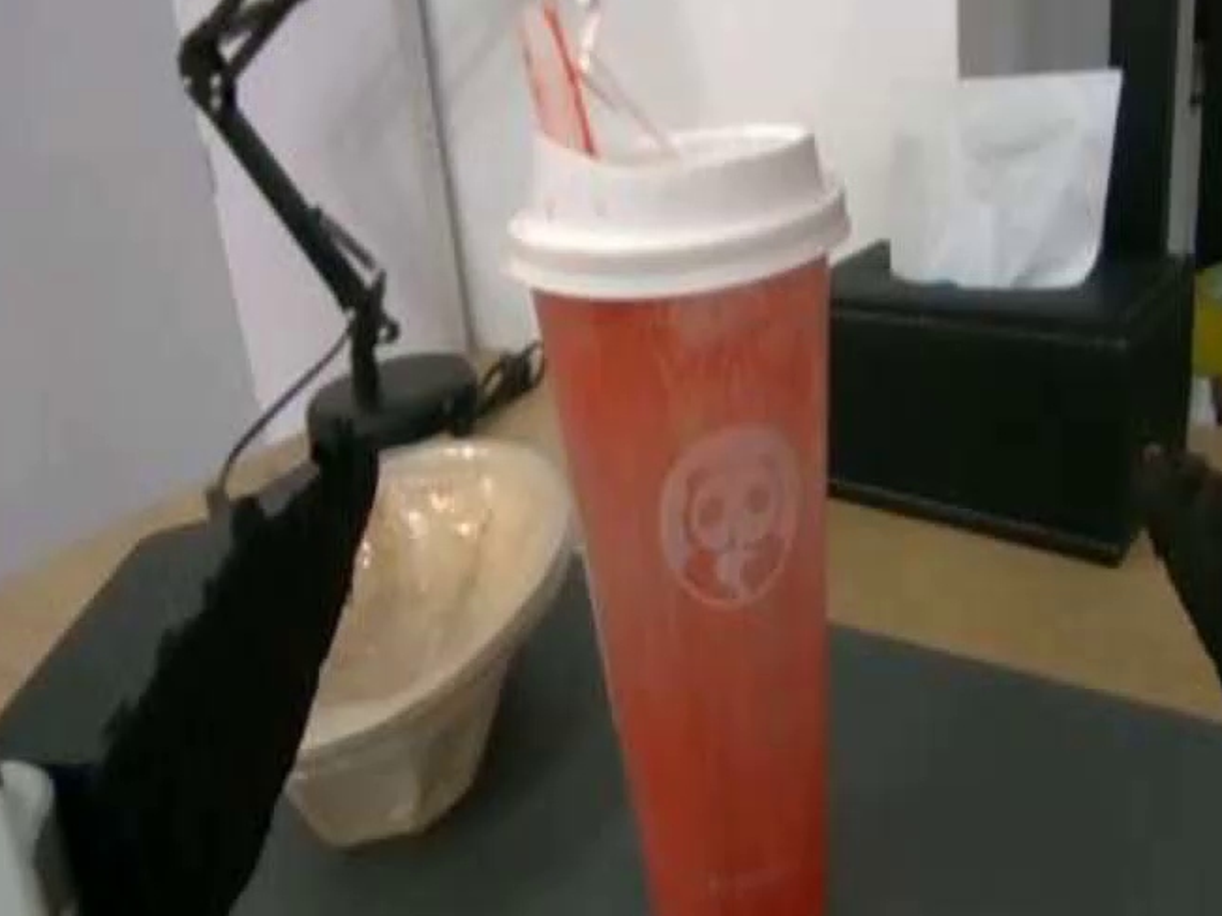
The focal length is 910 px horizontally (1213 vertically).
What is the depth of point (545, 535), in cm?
40.7
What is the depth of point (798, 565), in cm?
24.2
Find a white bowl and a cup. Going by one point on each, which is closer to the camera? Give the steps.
White bowl: at (464, 550), depth ≈ 46.1 cm
Cup: at (676, 269), depth ≈ 20.5 cm
Depths: 20.5 < 46.1
Closer: cup
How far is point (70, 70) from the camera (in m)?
0.995
